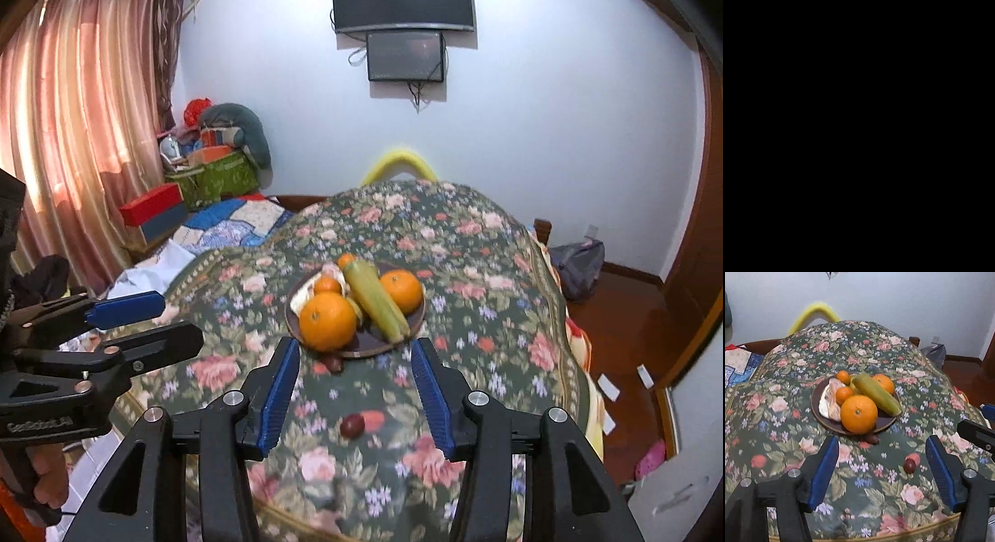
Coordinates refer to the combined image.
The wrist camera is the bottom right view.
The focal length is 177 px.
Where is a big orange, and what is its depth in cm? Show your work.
Location: (859, 414)
Edge pixels: (858, 394), (858, 435)
Size in the image = 435 − 394 = 41 px
Actual size ≈ 7.0 cm
Distance = focal length × actual size / size in the image = 177 × 7.0 / 41 = 30.2 cm
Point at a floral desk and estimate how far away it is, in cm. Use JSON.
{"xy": [790, 369], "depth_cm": 51.9}
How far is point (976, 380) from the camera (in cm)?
192.8
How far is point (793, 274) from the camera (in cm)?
107.0
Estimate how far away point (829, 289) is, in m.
1.26
